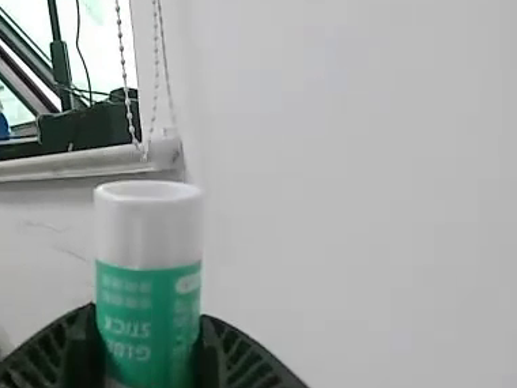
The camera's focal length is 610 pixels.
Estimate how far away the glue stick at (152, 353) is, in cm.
12.1
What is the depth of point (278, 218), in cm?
57.1
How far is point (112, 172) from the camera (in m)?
0.74
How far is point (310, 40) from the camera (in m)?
0.52
